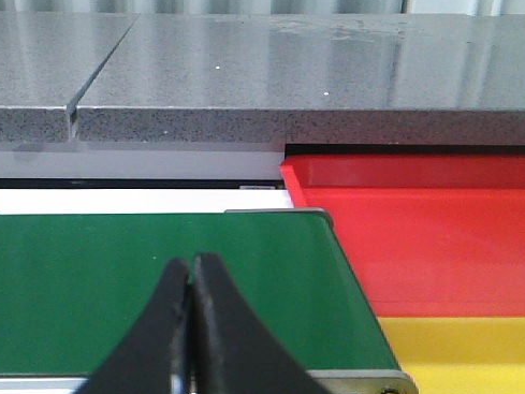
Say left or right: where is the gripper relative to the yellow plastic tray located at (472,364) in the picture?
left
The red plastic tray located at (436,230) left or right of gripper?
right
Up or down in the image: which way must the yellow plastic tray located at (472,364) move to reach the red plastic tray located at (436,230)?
up
